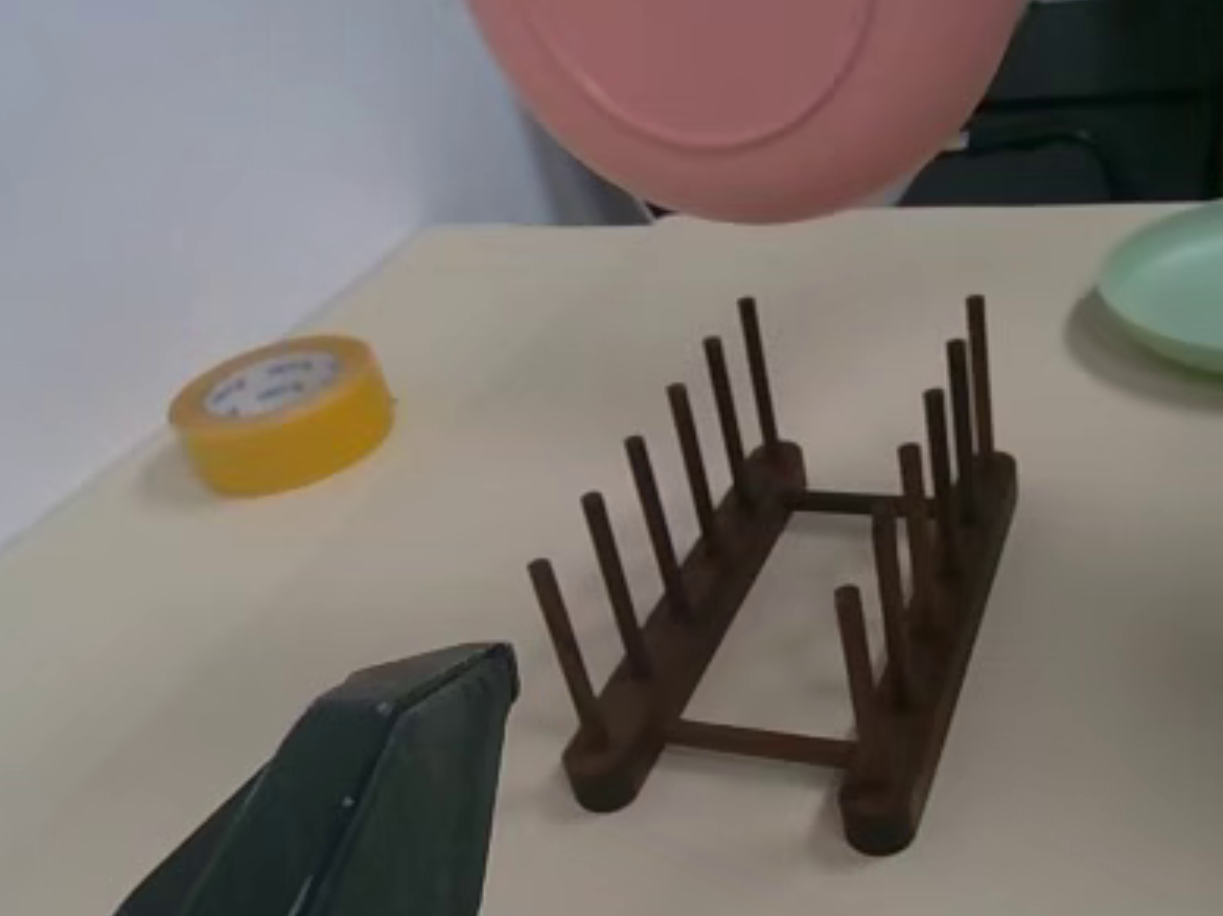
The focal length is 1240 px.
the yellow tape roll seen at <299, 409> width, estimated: 10.0 centimeters
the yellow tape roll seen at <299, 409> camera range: 60.6 centimeters
